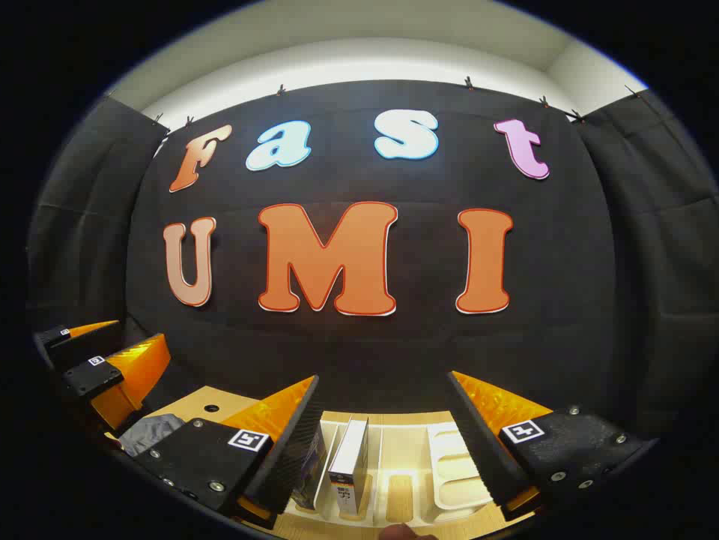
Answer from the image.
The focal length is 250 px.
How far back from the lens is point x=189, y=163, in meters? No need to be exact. 0.66 meters
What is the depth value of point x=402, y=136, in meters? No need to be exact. 0.56 meters
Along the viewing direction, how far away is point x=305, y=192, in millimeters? 588 millimeters
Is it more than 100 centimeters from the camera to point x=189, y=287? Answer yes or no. no
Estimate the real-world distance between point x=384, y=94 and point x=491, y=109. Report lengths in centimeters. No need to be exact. 35 centimeters
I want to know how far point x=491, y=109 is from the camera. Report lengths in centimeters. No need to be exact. 52 centimeters
